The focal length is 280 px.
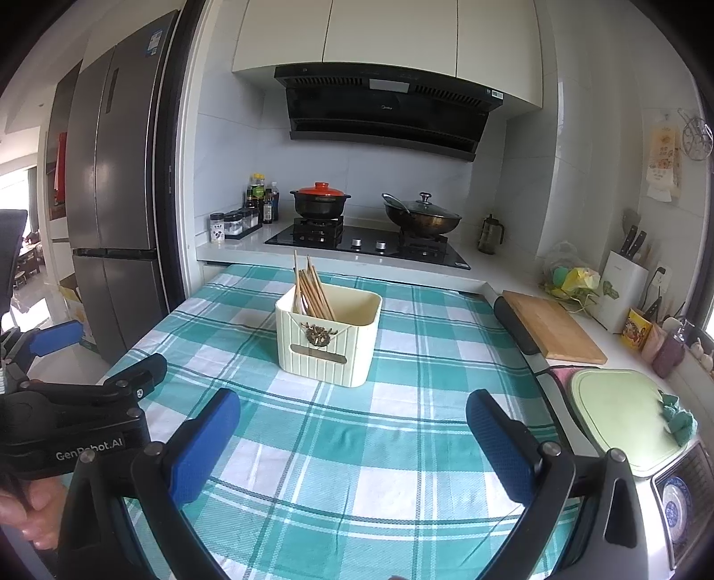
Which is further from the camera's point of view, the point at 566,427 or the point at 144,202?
the point at 144,202

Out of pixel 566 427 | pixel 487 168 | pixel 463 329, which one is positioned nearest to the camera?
pixel 566 427

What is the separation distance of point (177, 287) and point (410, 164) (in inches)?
46.22

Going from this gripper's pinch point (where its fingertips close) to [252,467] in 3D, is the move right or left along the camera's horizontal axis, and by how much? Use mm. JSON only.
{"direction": "left", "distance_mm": 129}

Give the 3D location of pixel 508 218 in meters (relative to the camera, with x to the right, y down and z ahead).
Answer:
(0.725, -0.412, 1.068)

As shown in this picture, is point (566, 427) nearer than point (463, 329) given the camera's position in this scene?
Yes

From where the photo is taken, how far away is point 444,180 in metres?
1.206

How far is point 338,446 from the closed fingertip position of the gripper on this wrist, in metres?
0.268

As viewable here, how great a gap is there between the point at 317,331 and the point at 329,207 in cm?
75.9

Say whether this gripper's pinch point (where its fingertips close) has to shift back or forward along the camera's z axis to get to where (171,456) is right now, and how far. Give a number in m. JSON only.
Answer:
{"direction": "back", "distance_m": 0.070}

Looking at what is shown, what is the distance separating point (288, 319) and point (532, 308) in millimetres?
622

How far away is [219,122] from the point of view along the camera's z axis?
0.787m

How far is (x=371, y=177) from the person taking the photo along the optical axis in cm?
124.4

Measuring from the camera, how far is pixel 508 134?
3.304 ft

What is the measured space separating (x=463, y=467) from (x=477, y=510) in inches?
2.86

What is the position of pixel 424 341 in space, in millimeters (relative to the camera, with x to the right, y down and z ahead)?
(161, 75, 595)

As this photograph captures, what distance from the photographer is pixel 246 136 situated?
103.5 centimetres

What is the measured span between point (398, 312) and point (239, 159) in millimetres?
992

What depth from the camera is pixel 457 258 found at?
39.94 inches

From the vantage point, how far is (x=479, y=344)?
0.600 meters

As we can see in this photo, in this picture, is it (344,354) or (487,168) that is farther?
(487,168)

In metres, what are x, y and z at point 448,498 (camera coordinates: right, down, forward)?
(0.125, 0.244, 0.275)

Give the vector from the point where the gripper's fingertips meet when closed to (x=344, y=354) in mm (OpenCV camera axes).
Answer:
(-12, 36, 293)

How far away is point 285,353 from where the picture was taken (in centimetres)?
45.1

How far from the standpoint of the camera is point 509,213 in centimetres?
106.7

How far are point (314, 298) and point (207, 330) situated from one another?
262mm

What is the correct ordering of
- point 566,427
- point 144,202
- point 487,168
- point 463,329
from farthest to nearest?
point 487,168, point 144,202, point 463,329, point 566,427
